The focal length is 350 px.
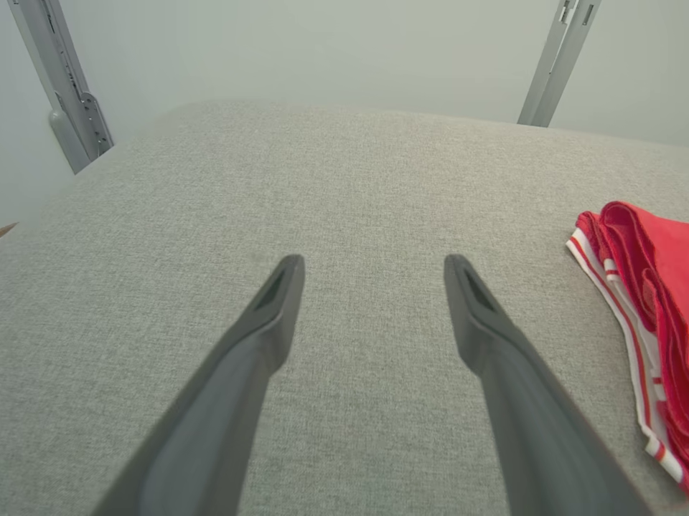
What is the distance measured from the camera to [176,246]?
0.811 feet

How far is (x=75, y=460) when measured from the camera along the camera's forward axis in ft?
0.538

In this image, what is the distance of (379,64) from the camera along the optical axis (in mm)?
688

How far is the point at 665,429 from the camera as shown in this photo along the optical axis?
16.9 cm

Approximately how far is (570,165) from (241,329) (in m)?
0.398

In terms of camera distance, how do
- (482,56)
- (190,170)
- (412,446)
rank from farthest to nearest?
(482,56)
(190,170)
(412,446)

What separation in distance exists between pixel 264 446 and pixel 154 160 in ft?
0.938

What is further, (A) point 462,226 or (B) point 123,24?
(B) point 123,24

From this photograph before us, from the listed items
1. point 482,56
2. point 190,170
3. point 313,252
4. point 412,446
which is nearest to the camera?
point 412,446

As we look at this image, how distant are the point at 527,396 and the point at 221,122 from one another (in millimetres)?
426

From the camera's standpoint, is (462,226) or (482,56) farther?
(482,56)

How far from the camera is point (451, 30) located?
634mm

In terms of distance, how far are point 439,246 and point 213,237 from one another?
163 millimetres

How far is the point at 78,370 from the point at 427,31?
0.734 m

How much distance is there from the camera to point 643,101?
677 millimetres

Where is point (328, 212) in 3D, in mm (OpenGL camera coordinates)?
(-12, 36, -274)

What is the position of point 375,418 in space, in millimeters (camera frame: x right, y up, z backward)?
(16, -81, -178)

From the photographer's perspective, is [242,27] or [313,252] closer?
[313,252]

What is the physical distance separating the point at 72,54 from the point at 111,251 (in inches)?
29.53

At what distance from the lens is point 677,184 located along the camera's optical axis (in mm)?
339

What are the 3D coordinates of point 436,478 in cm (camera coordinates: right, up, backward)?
(4.4, -10.5, -16.4)

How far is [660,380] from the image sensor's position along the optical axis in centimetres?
17.5

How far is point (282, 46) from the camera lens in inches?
26.99
